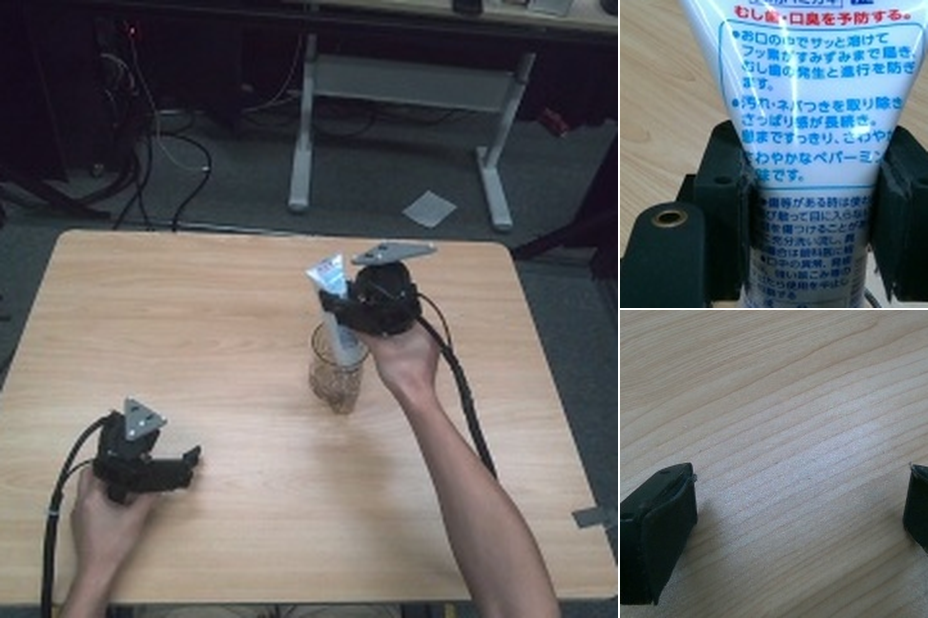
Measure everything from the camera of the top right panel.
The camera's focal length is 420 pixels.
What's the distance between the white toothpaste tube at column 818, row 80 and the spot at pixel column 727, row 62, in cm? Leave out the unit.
1.9
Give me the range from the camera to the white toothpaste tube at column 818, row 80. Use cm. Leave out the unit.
8.2
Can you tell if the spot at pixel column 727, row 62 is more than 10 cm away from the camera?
No.
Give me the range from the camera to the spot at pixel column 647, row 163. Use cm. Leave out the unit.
29.1
